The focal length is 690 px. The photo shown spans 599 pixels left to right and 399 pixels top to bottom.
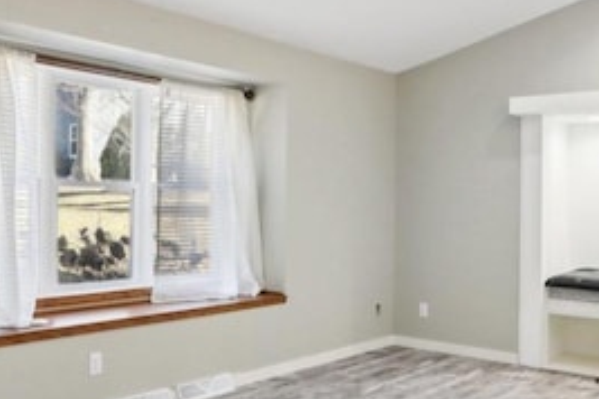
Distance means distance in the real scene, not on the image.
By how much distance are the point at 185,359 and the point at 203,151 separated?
1.47 meters

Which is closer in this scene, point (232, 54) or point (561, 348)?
point (232, 54)

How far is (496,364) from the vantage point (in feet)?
17.7

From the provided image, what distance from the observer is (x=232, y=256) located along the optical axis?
16.6 ft

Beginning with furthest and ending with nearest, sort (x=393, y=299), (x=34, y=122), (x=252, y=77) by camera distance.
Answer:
1. (x=393, y=299)
2. (x=252, y=77)
3. (x=34, y=122)

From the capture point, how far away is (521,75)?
533cm

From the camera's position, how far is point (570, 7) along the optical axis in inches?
200

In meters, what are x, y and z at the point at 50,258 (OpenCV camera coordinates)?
(-1.49, 0.35, 4.32)

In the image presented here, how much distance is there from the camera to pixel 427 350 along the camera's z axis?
19.2 ft

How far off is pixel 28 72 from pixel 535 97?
3501 mm

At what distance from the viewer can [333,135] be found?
553 cm

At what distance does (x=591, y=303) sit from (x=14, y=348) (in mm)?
3824

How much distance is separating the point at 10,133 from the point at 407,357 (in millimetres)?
3431

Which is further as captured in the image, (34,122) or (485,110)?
(485,110)

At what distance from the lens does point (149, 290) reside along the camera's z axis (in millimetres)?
4815

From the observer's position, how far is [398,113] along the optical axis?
20.1 feet

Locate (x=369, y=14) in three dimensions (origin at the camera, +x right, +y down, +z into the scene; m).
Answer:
(0.49, -1.29, 4.77)

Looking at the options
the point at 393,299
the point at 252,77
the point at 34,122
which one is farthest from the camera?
the point at 393,299

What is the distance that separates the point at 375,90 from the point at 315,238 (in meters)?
1.45

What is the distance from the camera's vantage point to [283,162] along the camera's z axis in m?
5.17

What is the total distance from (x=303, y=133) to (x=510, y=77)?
1.71 m

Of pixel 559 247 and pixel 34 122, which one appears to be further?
pixel 559 247

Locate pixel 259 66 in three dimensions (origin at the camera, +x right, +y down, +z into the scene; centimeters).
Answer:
(-27, -95, 491)
